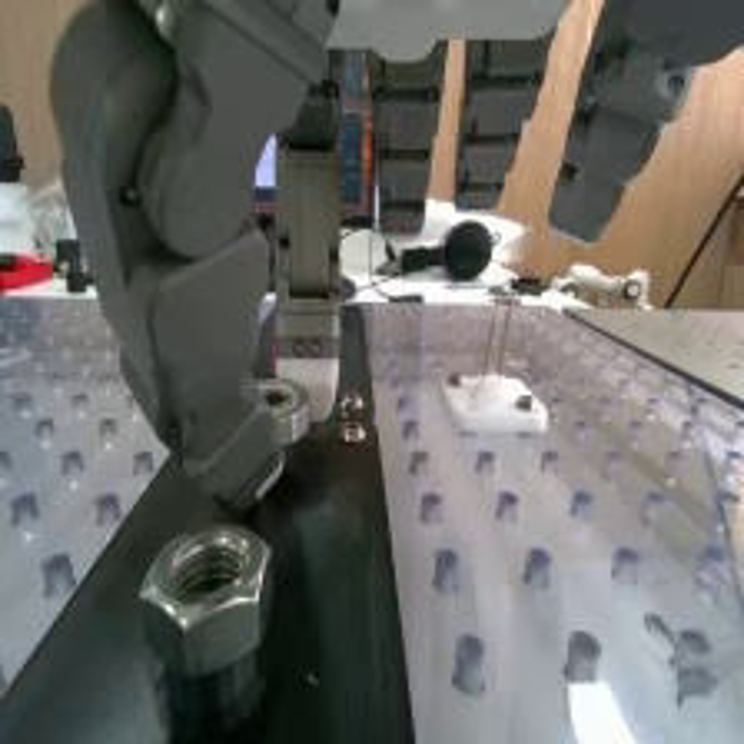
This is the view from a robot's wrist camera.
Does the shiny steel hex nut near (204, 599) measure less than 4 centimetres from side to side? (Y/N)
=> Y
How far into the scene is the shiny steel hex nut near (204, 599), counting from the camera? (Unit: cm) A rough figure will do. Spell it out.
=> seven centimetres
